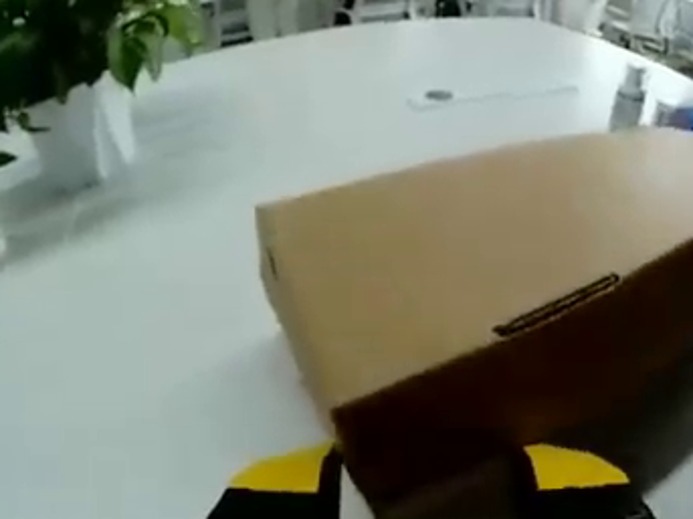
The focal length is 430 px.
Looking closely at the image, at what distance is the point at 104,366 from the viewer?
0.877 feet

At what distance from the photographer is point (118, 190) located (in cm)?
45.3

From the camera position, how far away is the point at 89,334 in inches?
11.44

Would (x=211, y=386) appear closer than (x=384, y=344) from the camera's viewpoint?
No

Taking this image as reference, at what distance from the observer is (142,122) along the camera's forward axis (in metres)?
0.62

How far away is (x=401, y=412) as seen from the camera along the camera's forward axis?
83 mm

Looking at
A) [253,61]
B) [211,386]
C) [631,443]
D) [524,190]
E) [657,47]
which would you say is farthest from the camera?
[657,47]

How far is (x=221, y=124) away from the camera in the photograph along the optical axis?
1.818ft

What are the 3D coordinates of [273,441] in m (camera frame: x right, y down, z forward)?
(-0.043, 0.099, 0.219)

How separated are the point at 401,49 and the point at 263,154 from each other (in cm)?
47.2

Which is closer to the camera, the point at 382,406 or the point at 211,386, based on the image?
the point at 382,406

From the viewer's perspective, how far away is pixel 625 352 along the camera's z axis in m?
0.10

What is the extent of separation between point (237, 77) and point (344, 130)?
0.36 metres

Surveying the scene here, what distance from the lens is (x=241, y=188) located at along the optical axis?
417 mm

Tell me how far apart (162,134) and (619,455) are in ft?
2.08

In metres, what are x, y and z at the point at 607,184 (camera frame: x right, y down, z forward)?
(0.101, -0.030, 0.144)

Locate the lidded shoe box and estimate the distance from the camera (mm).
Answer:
[518, 273], 102 mm

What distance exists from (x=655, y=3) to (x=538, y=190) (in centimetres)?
447.0
